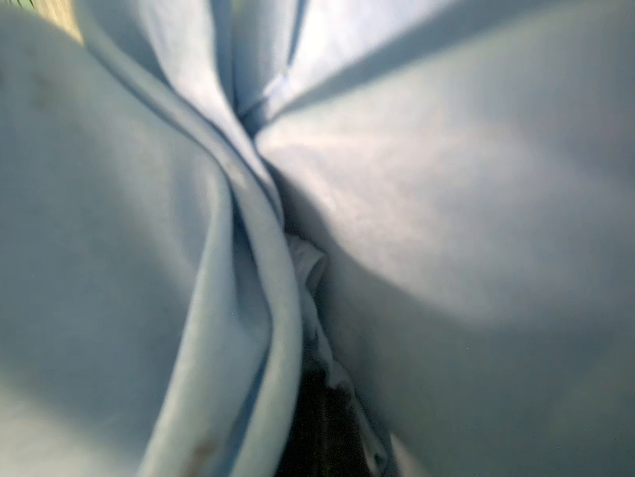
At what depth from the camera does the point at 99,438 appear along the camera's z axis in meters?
0.064

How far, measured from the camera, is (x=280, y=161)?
0.215ft

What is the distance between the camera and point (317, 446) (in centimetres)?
6.2

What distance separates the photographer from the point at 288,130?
0.061m

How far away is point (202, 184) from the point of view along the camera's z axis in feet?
0.213

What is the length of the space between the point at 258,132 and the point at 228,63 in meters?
0.015

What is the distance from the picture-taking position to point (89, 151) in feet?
0.214

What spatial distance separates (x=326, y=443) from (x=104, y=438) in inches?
2.07

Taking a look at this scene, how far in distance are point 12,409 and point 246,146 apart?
0.248 ft

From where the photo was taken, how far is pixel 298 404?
0.074 m

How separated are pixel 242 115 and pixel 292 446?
0.077 m

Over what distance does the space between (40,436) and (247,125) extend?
0.268ft

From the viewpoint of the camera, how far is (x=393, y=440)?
9.3cm

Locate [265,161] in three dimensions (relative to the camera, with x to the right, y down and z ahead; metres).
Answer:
(-0.013, -0.018, 0.067)

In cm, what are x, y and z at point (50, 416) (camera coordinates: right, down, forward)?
(-6.1, 3.8, 6.1)

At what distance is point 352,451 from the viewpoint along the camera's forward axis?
0.061m

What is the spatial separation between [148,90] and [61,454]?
81 millimetres

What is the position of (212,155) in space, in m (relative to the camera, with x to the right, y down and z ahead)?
(-0.025, -0.019, 0.065)
